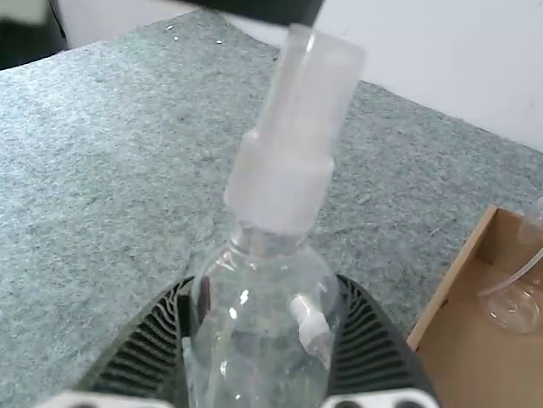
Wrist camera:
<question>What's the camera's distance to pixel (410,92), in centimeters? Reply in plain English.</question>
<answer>Relative to the camera, pixel (410,92) sits at a depth of 52.6 centimeters.</answer>
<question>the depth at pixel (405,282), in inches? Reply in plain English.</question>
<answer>The range from the camera to pixel (405,282) is 12.6 inches.</answer>
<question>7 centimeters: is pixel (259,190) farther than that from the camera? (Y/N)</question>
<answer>Y.</answer>
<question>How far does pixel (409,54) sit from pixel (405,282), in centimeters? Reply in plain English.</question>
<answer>Going straight from pixel (405,282) to pixel (409,54) covers 32.4 centimeters.</answer>
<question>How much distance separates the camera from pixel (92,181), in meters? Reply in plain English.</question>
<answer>In camera coordinates, pixel (92,181) has a depth of 0.378 meters.</answer>
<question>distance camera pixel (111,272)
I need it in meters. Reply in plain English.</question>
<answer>The distance from the camera to pixel (111,272) is 0.302 meters.</answer>
